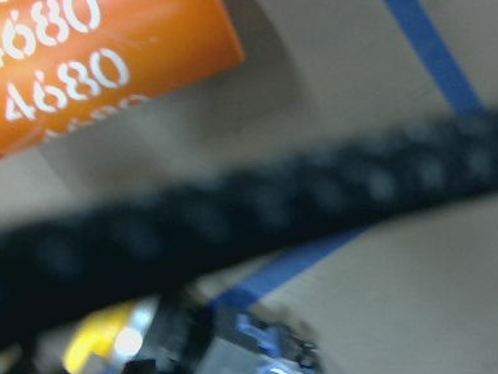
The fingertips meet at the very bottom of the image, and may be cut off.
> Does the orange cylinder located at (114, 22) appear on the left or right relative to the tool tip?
left
